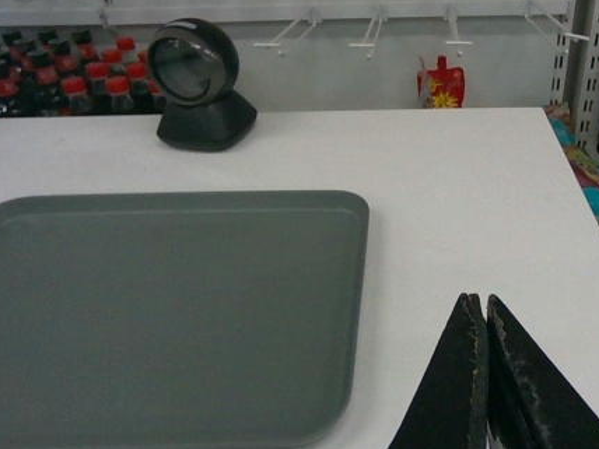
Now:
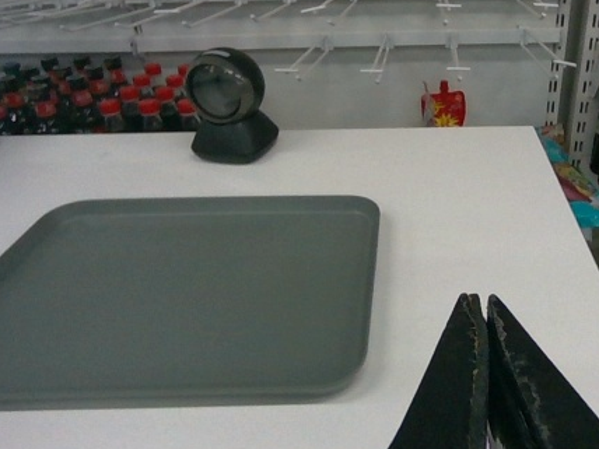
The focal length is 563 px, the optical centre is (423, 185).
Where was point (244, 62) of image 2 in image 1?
[213, 35]
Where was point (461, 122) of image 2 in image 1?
[460, 101]
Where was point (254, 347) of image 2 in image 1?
[215, 382]
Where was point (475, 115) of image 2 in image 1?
[475, 93]
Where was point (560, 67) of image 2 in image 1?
[568, 41]
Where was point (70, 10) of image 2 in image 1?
out of view
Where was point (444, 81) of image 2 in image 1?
[442, 57]
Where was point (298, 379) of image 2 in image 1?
[268, 425]
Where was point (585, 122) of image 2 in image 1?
[593, 100]
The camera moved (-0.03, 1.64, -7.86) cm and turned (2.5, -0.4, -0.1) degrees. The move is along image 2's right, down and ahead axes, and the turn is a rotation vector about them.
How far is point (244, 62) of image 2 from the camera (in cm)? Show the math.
Same point in image 1: (213, 35)
Lens distortion: small
Corrected for the turn = (213, 35) rotated by (-2.5, 0.4, 0.1) degrees = (220, 61)
Shift in x = 220 - 244 = -24 px
Pixels from centre = 220 - 423 = -203 px
Depth = (focal length · move right - pixels from centre · move ahead) / shift = (563 · (-0.03) - (-203) · (-7.86)) / (-24) = (-16.89 - 1595.58) / (-24) = -1612.47 / (-24) = 67.2 cm
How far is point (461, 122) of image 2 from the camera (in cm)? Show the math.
Same point in image 1: (460, 101)
Lens distortion: small
Corrected for the turn = (460, 101) rotated by (-2.5, 0.4, 0.1) degrees = (464, 126)
Shift in y = 126 - 122 = 4 px, too small to triangulate
Estimated depth ≈ 120.7 cm
